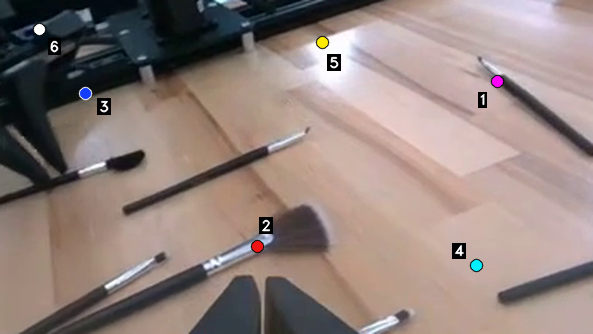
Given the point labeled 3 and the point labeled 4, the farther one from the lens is the point labeled 3.
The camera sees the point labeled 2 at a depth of 27.1 centimeters.
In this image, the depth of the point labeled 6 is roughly 37.3 centimeters.
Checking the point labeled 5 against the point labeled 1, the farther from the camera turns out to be the point labeled 5.
